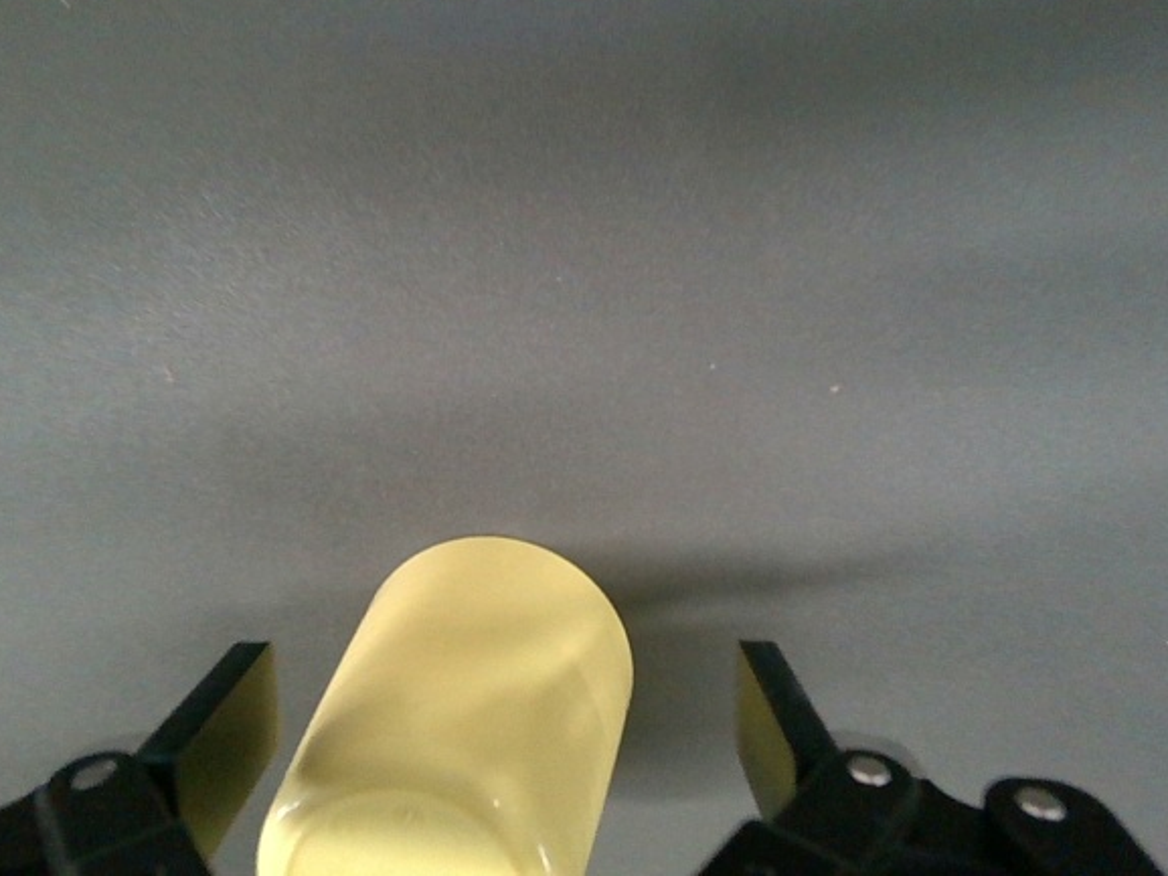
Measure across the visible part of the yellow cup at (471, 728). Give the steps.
Real span ≈ 6.3 cm
Edge pixels: (323, 691), (614, 764)
Span in pixels = √((614 - 323)² + (764 - 691)²) = 300 px
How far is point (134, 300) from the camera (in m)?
0.21
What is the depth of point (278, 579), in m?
0.22
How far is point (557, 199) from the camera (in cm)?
19.5
